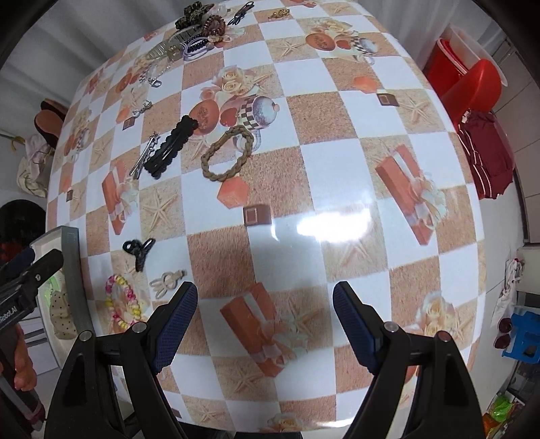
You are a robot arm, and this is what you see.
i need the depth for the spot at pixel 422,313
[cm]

15.7

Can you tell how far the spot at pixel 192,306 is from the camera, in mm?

104

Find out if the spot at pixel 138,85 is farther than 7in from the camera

yes

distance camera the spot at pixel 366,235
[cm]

17.6

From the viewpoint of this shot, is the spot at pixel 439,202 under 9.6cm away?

no

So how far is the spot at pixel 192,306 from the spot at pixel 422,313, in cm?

21.5

